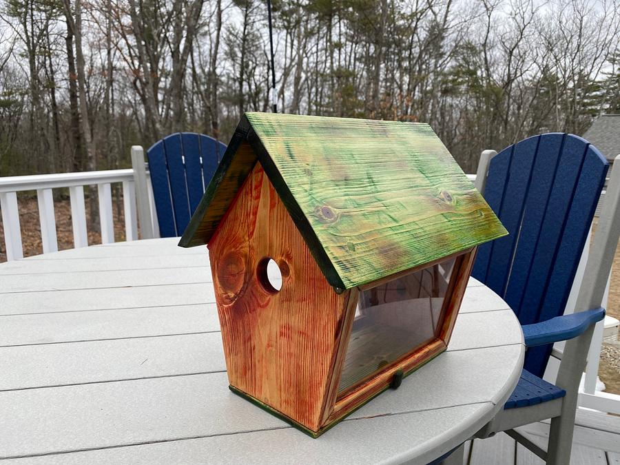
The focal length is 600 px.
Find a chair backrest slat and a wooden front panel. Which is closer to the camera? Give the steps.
Chair backrest slat: at (540, 224), depth ≈ 127.6 cm
Wooden front panel: at (271, 318), depth ≈ 62.7 cm
Comparison: 62.7 < 127.6
Closer: wooden front panel
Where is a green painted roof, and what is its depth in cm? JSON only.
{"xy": [355, 193], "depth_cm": 60.2}
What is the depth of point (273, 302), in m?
0.622
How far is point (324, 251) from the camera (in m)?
0.525
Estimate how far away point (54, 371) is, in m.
0.731
